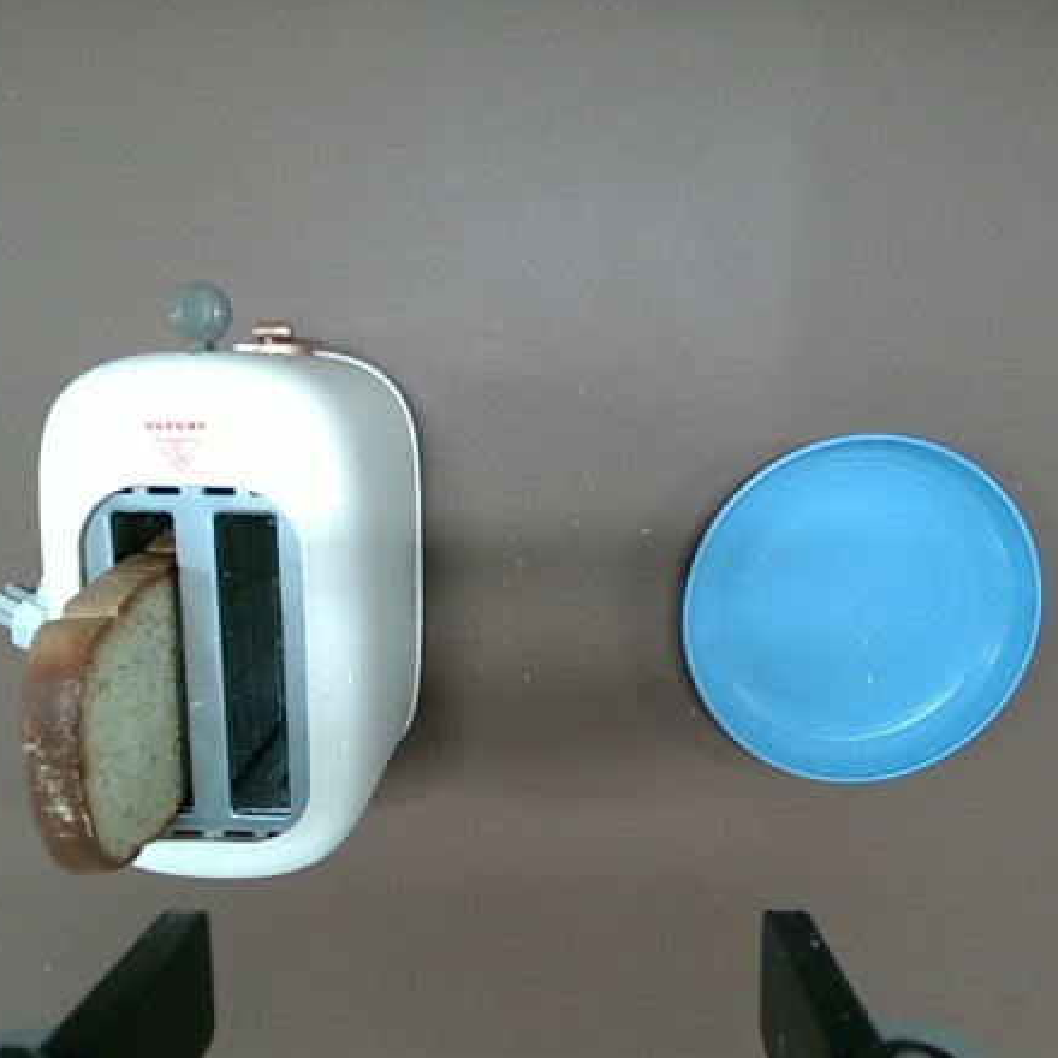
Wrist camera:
Would the blue plate near (859, 607) make it through a 30 centimeters-wide passage? True or false?
Answer: true
Measure the straight-line distance from the white toaster near (352, 571) to the blue plate near (859, 607). I need it in centimeters.
Answer: ~29.9 centimeters
Of the white toaster near (352, 571) and the blue plate near (859, 607), which is a longer way from the camera?
Answer: The blue plate, it's more distant.
